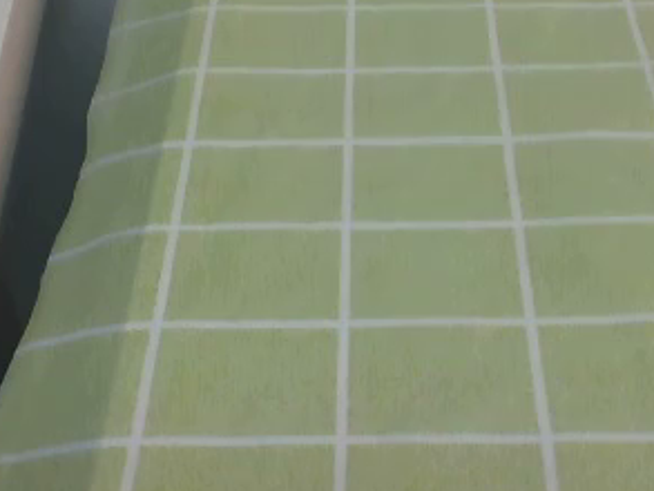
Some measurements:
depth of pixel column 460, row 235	36 centimeters
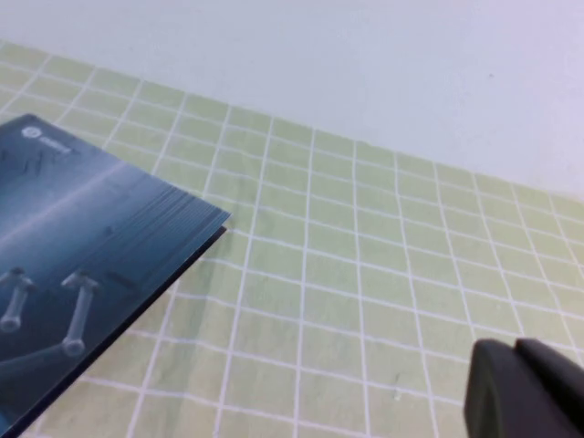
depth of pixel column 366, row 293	45 centimeters
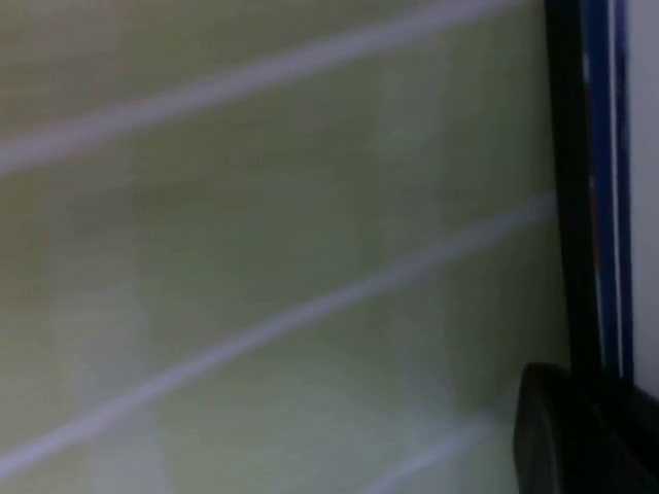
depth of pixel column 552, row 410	9 centimeters
